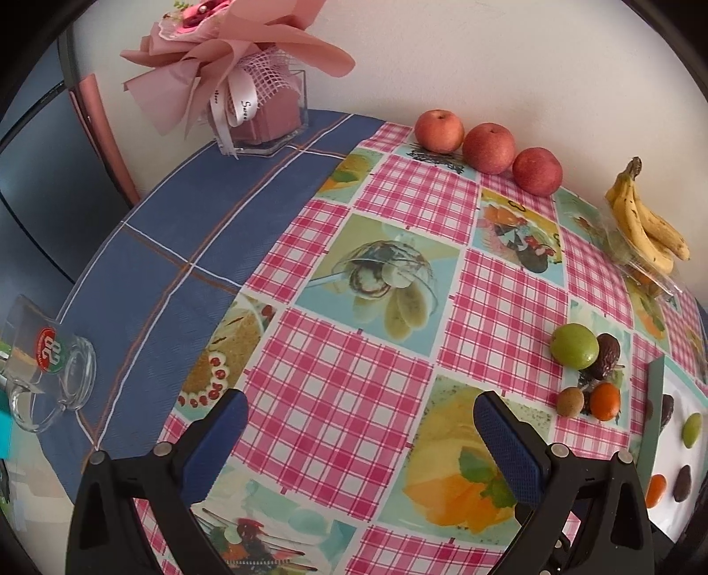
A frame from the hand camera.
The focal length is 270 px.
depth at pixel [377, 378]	7.4 inches.
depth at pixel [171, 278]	8.9 inches.
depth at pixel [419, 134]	12.5 inches.
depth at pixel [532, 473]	2.3 inches.
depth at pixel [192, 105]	7.9 inches.
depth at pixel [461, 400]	7.1 inches.
